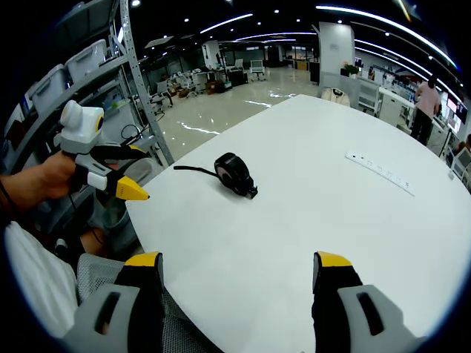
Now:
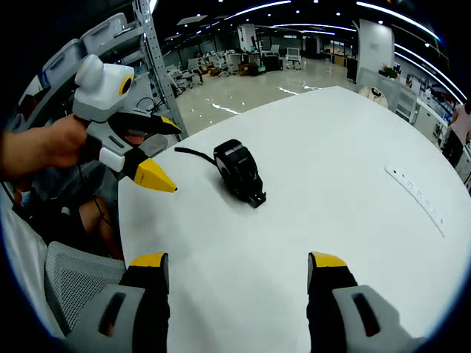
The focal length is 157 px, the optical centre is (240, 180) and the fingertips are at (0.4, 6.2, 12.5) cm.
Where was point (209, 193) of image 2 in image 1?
[214, 196]
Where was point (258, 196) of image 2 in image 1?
[252, 190]
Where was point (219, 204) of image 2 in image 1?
[222, 202]
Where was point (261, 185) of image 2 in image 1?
[252, 181]
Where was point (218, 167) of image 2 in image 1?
[218, 174]
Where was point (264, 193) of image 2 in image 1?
[255, 187]
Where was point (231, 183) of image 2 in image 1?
[231, 184]
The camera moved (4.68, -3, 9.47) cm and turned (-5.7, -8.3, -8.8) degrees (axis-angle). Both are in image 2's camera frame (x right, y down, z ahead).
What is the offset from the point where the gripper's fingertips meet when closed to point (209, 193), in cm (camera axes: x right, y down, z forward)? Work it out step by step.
Same point in image 1: (214, 196)
Lens distortion: small
Corrected for the turn = (214, 196) rotated by (5.7, 8.3, 8.8) degrees = (236, 178)
Parallax in x = 236 − 209 = 27 px
Pixels from centre = 236 − 240 = -4 px
Depth = (focal length × move right − pixels from centre × move ahead) / parallax = (157 × 4.68 − (-4) × 9.47) / 27 = (734.76 − (-37.88)) / 27 = 772.64 / 27 = 28.6 cm
Right of the camera = (x − centre x) × depth / focal length = (209 − 240) × 28.6 / 157 = -5.6 cm
Down from the camera = (y − centre y) × depth / focal length = (193 − 180) × 28.6 / 157 = 2.4 cm
From the fingertips = (right, down, depth) − fingertips = (-5.6, 2.4, 28.6) − (0.4, 6.2, 12.5) = (-6.0, -3.8, 16.1) cm
Between the fingers? no
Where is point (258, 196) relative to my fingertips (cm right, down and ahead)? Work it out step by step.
Same point in image 1: (252, 190)
Lens distortion: small
Corrected for the turn = (252, 190) rotated by (5.7, 8.3, 8.8) degrees = (275, 178)
Parallax in y = 178 − 196 = -18 px
Pixels from centre = 178 − 180 = -2 px
Depth = (focal length × move down − pixels from centre × move ahead) / parallax = (157 × (-3) − (-2) × 9.47) / (-18) = (-471 − (-18.94)) / (-18) = -452.06 / (-18) = 25.1 cm
Right of the camera = (x − centre x) × depth / focal length = (258 − 240) × 25.1 / 157 = 2.9 cm
Down from the camera = (y − centre y) × depth / focal length = (196 − 180) × 25.1 / 157 = 2.6 cm
From the fingertips = (right, down, depth) − fingertips = (2.9, 2.6, 25.1) − (0.4, 6.2, 12.5) = (2.5, -3.6, 12.6) cm
Between the fingers? no
